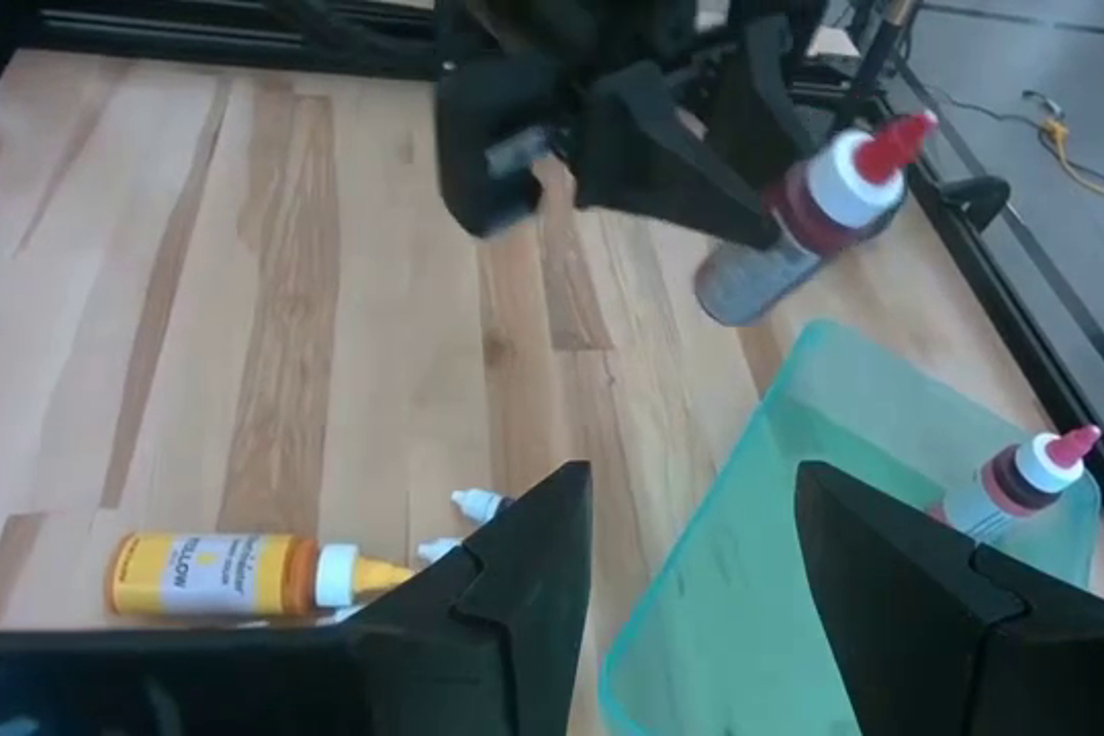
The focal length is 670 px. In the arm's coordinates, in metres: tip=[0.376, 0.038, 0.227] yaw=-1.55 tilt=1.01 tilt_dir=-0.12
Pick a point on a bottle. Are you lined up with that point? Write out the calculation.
Bottle: at (841, 191)
Spot straight below the gripper: (535, 721)
Error right in the image ≈ 0.061 m
Error up in the image ≈ 0.119 m
Image right, in the arm's axes = (cos(yaw), sin(yaw)) = (cos(-1.55), sin(-1.55)) = (0.021, -1.000)
Image up, in the arm's axes = (-sin(yaw), cos(yaw)) = (1.000, 0.021)
Move = error right * image right + error up * image up = 0.061 * (0.021, -1.000) + 0.119 * (1.000, 0.021) = (0.120, -0.059) m
Target = tip + move = (0.376, 0.038) + (0.120, -0.059) = (0.496, -0.021) m
Length of the move = sqrt(0.120^2 + (-0.059)^2) = 0.134 m
Lined up (within 0.02 m)? 0.134 >= 0.02, so no
